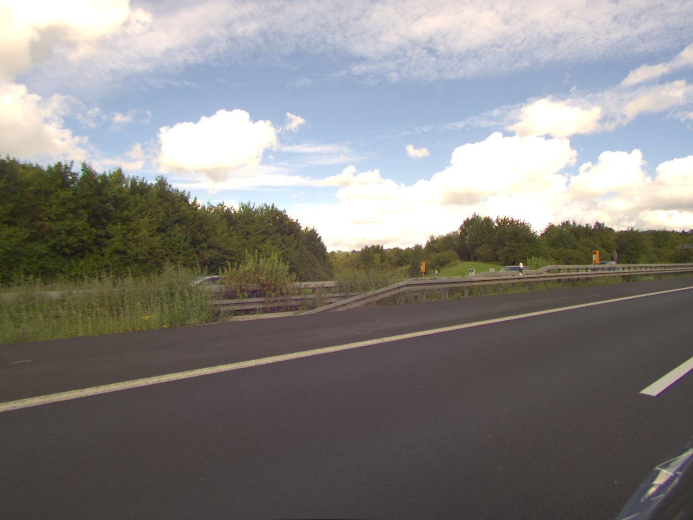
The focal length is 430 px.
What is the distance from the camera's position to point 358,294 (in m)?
13.2

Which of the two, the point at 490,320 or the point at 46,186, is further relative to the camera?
the point at 46,186

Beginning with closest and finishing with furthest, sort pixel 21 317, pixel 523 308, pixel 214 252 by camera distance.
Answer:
1. pixel 21 317
2. pixel 523 308
3. pixel 214 252

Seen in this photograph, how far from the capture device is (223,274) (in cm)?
1315

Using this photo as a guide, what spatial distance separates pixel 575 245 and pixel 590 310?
76.1 meters

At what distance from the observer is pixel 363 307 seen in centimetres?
1336

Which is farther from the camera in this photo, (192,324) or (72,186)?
(72,186)

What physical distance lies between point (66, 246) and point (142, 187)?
11322 mm

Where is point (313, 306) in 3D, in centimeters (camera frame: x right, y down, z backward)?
(-96, 128, -1219)

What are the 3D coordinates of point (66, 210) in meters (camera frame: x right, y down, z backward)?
(-25.41, -4.33, -37.51)

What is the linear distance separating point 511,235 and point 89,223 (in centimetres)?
6251

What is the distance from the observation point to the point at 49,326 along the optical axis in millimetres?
8438

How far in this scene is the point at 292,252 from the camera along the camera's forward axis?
61.2 metres

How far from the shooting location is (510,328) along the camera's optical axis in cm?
908

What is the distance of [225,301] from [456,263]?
2485 inches

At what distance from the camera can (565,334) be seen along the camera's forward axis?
27.6 feet

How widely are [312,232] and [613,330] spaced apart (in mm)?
70687

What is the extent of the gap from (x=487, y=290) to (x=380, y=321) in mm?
10278

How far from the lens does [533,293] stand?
17619 mm

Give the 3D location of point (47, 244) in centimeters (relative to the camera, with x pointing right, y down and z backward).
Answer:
(-2583, -126, -3575)

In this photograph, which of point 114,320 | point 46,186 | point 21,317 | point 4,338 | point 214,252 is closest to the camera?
point 4,338

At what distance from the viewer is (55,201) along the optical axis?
37.0 meters

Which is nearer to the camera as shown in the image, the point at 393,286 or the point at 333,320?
the point at 333,320
